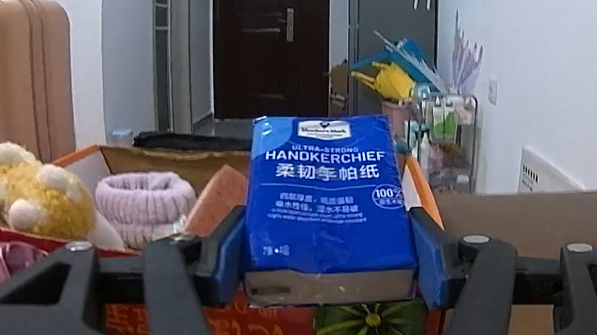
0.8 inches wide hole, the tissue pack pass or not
no
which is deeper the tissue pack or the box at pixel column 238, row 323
the box
